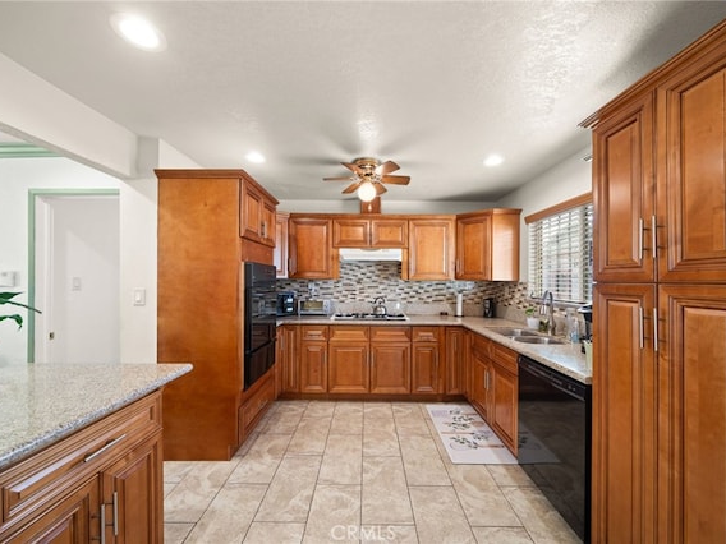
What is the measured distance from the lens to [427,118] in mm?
2216

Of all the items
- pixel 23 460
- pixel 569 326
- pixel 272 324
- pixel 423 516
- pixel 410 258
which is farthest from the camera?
pixel 410 258

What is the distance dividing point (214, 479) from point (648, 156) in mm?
3018

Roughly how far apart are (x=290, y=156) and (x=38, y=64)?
1.58 m

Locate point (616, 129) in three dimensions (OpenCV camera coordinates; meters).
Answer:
(1.11, -0.63, 1.42)

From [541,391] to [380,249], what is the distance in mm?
2483

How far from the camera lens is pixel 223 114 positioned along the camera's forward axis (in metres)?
2.22

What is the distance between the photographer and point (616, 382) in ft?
4.71

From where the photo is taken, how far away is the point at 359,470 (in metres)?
2.37

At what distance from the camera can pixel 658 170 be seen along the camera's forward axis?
1.22 metres

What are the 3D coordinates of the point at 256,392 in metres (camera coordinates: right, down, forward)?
(-0.92, 1.04, 2.86)

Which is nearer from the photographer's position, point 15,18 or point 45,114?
point 15,18

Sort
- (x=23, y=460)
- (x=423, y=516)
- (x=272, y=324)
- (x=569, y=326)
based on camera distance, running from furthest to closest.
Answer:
(x=272, y=324)
(x=569, y=326)
(x=423, y=516)
(x=23, y=460)

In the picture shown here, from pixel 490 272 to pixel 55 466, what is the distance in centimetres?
371

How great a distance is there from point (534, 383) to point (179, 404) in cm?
252

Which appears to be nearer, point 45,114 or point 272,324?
point 45,114

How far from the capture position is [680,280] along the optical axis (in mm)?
1137

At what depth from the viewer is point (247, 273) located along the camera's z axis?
103 inches

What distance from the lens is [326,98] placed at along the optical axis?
1.99 meters

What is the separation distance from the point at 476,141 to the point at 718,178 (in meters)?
1.74

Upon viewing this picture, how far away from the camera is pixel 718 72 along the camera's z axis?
1010mm

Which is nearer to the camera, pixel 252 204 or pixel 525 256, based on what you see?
pixel 252 204

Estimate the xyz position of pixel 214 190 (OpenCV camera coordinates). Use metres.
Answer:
(-1.10, -0.60, 2.48)
